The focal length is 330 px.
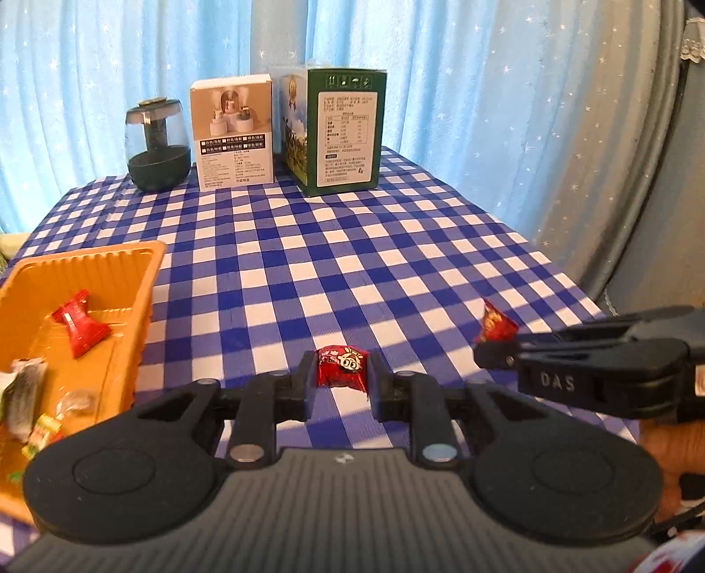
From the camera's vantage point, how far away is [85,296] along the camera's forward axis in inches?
10.53

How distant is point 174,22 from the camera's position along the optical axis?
516 millimetres

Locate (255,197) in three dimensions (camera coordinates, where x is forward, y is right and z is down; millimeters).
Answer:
(490, -137, -127)

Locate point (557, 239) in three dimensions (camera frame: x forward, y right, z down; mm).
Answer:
(1049, 808, -151)

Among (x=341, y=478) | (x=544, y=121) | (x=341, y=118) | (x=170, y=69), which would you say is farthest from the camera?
(x=544, y=121)

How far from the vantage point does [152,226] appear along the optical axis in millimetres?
421

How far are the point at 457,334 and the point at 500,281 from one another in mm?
118

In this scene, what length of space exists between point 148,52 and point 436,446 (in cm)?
91.5

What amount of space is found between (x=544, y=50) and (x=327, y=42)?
594 mm

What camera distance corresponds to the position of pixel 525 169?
84.6cm

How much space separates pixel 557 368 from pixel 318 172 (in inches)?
17.32

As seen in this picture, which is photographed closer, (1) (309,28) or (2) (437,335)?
(2) (437,335)

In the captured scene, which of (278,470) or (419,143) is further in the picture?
(419,143)

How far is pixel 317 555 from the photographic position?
0.036 m

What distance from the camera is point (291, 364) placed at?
0.880 feet

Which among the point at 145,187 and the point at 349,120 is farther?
the point at 145,187

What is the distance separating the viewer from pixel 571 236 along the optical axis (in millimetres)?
1004

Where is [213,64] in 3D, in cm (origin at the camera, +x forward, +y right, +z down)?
(65.1, -32.6, -54.1)

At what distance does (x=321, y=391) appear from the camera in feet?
0.822

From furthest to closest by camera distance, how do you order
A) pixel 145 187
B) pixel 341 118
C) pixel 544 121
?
pixel 544 121 > pixel 145 187 > pixel 341 118

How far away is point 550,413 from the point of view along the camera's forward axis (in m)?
0.067

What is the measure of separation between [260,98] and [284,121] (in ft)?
0.273

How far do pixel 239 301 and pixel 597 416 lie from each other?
37.6 centimetres
